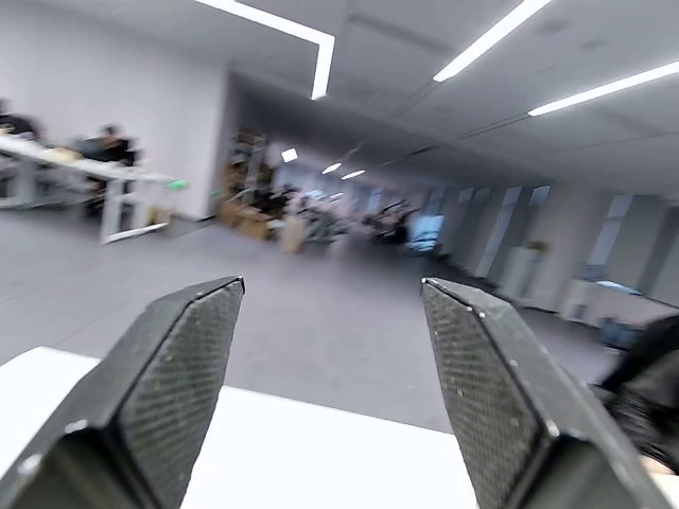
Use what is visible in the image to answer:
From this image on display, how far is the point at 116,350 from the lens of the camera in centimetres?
6.4

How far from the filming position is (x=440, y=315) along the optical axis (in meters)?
0.081

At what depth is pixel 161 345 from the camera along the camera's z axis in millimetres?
63

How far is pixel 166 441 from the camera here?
2.63 inches

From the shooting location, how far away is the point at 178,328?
6.6 centimetres

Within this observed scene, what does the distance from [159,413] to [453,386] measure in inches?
2.53

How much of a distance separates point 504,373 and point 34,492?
0.083 m

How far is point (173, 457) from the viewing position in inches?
2.71

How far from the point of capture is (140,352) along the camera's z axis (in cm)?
6.2

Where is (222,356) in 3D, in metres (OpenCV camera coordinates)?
(-0.032, 0.024, 0.088)

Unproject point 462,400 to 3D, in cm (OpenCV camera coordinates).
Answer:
(2.8, 2.9, 7.3)

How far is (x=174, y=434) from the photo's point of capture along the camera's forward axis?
0.068 metres

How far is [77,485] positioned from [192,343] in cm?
3.0

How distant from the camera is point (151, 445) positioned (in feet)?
0.210

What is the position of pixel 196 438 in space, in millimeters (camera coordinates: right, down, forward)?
(-33, 39, 76)
